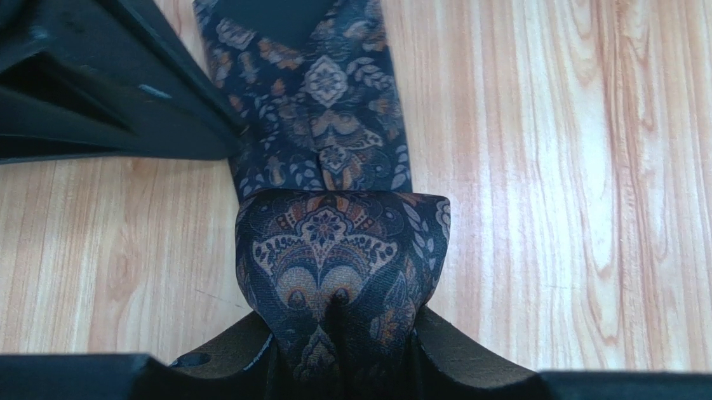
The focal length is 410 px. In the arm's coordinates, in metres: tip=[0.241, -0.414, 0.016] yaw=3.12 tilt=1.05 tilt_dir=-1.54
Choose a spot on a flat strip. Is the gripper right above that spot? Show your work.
Flat strip: at (317, 95)
Spot straight below the gripper: (346, 285)
Offset right in the picture ≈ -0.012 m
Offset up in the picture ≈ 0.075 m
Picture right, in the arm's axes = (cos(yaw), sin(yaw)) = (cos(3.12), sin(3.12)) = (-1.000, 0.022)
Picture up, in the arm's axes = (-sin(yaw), cos(yaw)) = (-0.022, -1.000)
Move = offset right · picture right + offset up · picture up = -0.012 · (-1.000, 0.022) + 0.075 · (-0.022, -1.000) = (0.010, -0.075) m
Goal = tip + move = (0.241, -0.414) + (0.010, -0.075) = (0.251, -0.489) m
Distance to move = √(0.010² + (-0.075)²) = 0.076 m
Lined up (within 0.02 m)? 0.076 ≥ 0.02, so no
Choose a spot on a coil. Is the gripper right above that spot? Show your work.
Coil: at (338, 257)
Spot straight below the gripper: (346, 285)
Offset right in the picture ≈ 0.003 m
Offset up in the picture ≈ 0.004 m
Picture right, in the arm's axes = (cos(yaw), sin(yaw)) = (cos(3.12), sin(3.12)) = (-1.000, 0.022)
Picture up, in the arm's axes = (-sin(yaw), cos(yaw)) = (-0.022, -1.000)
Move = offset right · picture right + offset up · picture up = 0.003 · (-1.000, 0.022) + 0.004 · (-0.022, -1.000) = (-0.003, -0.004) m
Goal = tip + move = (0.241, -0.414) + (-0.003, -0.004) = (0.238, -0.418) m
Distance to move = √((-0.003)² + (-0.004)²) = 0.005 m
Lined up (within 0.02 m)? 0.005 < 0.02, so yes
